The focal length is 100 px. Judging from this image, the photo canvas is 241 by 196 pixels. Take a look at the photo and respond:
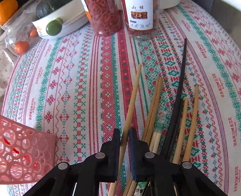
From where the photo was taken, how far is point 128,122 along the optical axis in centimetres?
12.8

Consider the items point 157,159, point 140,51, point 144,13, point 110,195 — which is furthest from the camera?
point 140,51

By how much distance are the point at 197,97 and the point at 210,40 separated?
0.461ft

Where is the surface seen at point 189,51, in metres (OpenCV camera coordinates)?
(0.114, -0.077, 0.165)

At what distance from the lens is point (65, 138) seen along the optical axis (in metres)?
0.14

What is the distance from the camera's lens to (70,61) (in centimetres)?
19.9

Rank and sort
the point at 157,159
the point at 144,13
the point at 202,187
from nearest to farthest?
the point at 202,187
the point at 157,159
the point at 144,13

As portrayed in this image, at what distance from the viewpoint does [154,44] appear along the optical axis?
0.18 m

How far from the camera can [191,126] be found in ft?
0.39

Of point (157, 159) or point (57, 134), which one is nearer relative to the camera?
point (157, 159)

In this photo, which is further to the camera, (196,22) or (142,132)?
(196,22)

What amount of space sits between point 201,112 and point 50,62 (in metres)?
0.28

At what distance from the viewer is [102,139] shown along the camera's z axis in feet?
0.45

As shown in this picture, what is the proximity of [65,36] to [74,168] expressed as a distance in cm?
28.1

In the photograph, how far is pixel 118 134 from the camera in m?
0.11

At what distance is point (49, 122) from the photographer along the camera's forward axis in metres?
0.16

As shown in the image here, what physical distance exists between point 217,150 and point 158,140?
8.2 centimetres

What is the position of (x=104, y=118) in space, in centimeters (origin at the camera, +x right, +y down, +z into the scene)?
(-1.9, 2.6, 14.7)

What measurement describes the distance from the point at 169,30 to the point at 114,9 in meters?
0.11

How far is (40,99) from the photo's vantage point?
0.18m

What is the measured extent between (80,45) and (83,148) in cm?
18.4

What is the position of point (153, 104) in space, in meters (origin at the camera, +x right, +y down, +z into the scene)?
(0.040, 0.008, 0.141)
